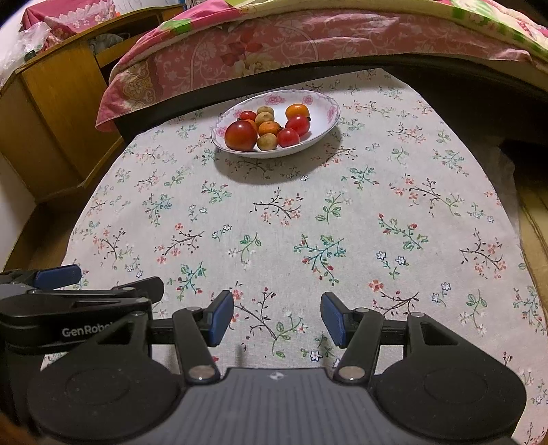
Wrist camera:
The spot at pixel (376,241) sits 222 mm from the camera.
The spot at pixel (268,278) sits 225 mm from the camera.
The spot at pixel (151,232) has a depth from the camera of 290 mm.
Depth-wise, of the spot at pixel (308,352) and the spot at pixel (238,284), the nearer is the spot at pixel (308,352).
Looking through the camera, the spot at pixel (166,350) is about 195 mm away.
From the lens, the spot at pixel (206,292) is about 227 mm away.
